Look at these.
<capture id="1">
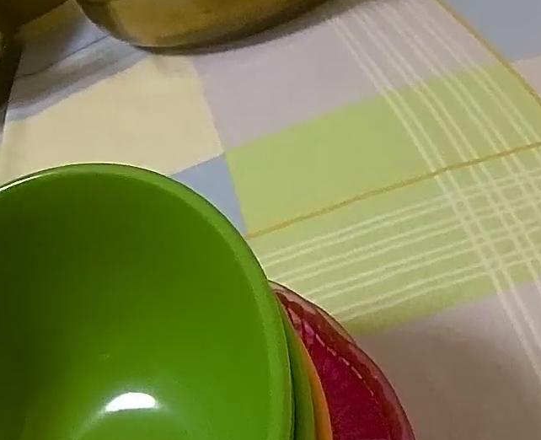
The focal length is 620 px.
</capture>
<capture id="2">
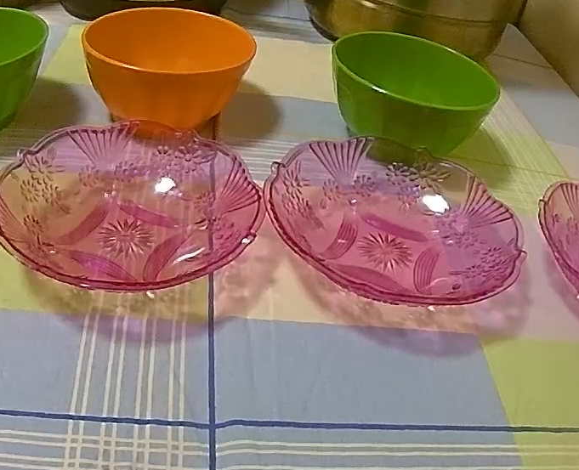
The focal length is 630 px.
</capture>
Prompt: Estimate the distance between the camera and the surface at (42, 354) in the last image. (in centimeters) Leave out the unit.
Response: 34.2

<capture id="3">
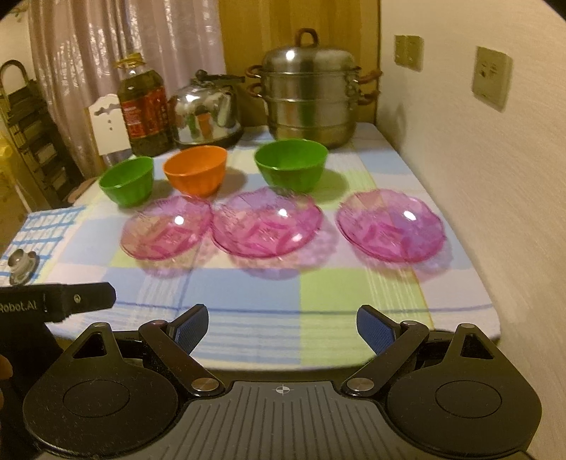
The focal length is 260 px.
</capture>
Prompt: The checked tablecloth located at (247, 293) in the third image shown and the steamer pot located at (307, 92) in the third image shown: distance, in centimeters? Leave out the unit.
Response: 49.1

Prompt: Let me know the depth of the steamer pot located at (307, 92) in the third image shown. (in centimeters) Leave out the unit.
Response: 56.2

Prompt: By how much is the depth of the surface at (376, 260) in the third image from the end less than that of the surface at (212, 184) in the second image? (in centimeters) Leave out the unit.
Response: 16.7

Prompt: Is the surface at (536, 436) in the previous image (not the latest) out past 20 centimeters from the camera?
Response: Yep.

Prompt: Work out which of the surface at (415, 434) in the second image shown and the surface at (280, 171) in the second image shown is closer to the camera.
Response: surface at (415, 434) in the second image shown

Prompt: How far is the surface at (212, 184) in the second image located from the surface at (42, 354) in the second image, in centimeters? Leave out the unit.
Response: 17.7

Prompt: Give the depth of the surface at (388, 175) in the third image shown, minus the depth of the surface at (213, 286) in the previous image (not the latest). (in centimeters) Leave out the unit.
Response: 16.7

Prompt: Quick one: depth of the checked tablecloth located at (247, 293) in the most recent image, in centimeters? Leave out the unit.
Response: 36.1

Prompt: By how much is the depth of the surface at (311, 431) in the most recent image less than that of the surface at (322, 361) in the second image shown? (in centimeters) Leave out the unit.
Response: 32.5

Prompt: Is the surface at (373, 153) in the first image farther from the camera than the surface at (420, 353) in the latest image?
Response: Yep.

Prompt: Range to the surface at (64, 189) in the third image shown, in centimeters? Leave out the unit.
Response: 173.6

